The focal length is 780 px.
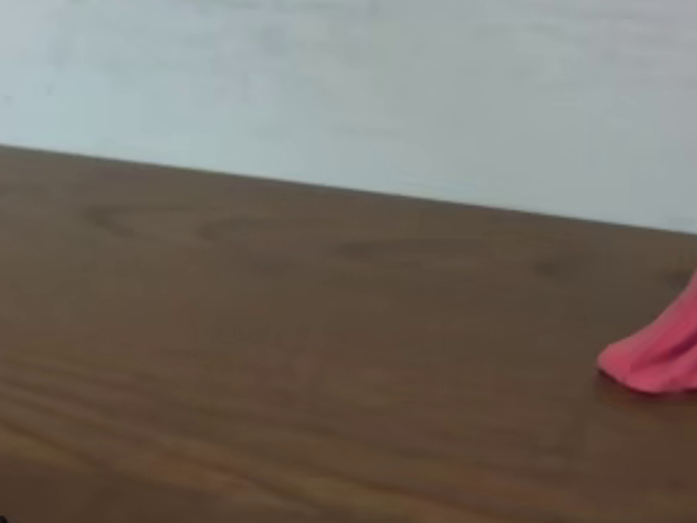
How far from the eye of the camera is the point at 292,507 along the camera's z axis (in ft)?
1.077

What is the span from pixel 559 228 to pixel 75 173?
0.390 metres

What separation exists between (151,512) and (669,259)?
390mm

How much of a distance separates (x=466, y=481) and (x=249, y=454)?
100 mm

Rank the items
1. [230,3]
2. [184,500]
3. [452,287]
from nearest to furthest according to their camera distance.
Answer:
[184,500], [452,287], [230,3]

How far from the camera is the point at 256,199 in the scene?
1.989 feet

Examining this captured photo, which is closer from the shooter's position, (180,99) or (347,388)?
(347,388)

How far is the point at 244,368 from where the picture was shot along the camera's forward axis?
41.4 centimetres

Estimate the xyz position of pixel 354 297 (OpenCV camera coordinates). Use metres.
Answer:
(0.004, 0.023, 0.482)

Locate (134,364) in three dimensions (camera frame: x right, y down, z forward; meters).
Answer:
(-0.113, 0.055, 0.416)

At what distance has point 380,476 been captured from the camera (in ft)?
1.131

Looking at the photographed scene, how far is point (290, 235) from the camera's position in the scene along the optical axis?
0.554 m

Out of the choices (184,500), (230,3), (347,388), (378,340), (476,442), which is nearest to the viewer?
(184,500)

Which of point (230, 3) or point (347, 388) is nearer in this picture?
point (347, 388)

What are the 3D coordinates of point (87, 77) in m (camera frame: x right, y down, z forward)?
(-0.210, -0.148, 0.645)

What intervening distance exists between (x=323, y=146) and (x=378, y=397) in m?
0.273

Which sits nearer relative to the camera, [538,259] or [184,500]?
[184,500]

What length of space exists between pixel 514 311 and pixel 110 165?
36.9 cm

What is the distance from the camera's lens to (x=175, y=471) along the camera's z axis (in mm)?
346

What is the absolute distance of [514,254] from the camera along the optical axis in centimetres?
53.6

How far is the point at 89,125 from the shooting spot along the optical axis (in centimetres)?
66.4

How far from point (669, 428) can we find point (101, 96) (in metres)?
0.502

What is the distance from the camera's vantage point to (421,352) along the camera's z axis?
430 millimetres
